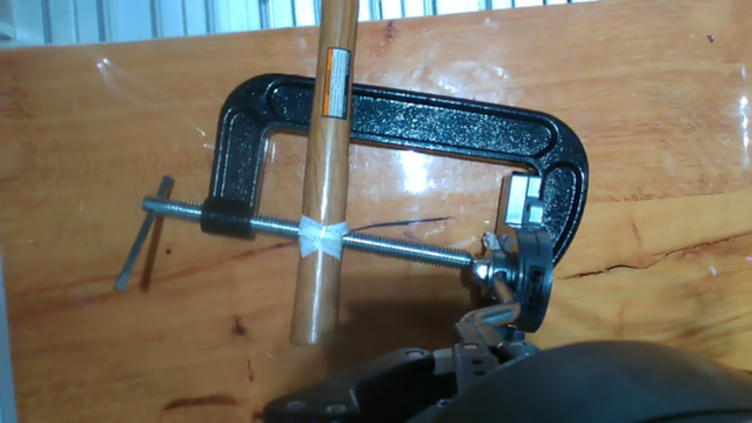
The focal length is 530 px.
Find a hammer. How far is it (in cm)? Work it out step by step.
Pixel: (327, 166)
Edge pixels: (306, 171), (347, 175)
Size in pixels = √((347 − 306)² + (175 − 171)²) = 41 px
Actual size ≈ 3.1 cm
Depth = focal length × actual size / size in pixels = 530 × 3.1 / 41 = 40.1 cm
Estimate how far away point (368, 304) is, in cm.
44.0
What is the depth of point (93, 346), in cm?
44.1
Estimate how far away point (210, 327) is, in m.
0.440
